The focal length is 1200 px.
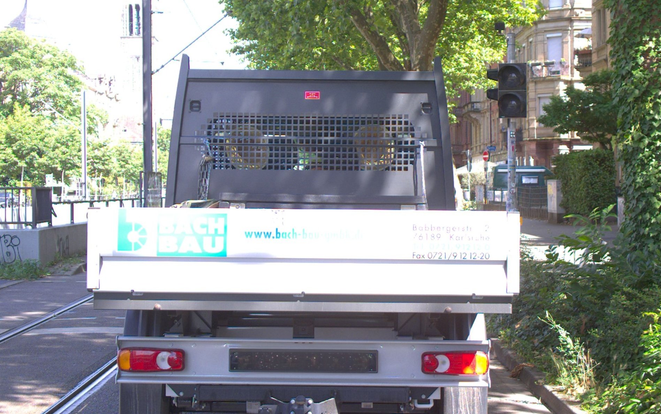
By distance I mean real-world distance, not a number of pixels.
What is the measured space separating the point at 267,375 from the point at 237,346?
0.87 metres

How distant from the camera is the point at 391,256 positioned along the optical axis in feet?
18.7

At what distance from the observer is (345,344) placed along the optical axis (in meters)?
6.90

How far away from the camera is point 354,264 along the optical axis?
18.8 ft

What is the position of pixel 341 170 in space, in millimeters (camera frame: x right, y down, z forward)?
(73, -247, 8164)

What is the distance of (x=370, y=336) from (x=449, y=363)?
91 cm

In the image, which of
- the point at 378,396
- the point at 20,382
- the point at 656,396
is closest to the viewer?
the point at 378,396

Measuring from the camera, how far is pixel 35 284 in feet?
60.6

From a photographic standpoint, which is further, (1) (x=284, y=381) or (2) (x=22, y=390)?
(2) (x=22, y=390)

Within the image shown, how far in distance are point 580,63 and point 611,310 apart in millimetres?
70492

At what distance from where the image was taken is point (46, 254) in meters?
20.5

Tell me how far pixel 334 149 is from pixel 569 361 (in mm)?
2601

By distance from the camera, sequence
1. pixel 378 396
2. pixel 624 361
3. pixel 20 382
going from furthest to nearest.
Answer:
1. pixel 20 382
2. pixel 624 361
3. pixel 378 396

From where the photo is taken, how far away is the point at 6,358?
1062cm

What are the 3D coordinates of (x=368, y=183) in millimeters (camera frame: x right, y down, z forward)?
(257, -160, 8158)

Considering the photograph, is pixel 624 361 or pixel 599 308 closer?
pixel 624 361

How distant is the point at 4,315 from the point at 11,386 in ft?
17.9

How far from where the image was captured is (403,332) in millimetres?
6648

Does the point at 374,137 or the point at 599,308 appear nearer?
the point at 374,137

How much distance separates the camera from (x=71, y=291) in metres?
17.4

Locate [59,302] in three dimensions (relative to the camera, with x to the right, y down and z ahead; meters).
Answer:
(-3.54, 1.24, 15.62)

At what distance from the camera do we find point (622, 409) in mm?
7541

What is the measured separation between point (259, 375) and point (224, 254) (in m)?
0.73
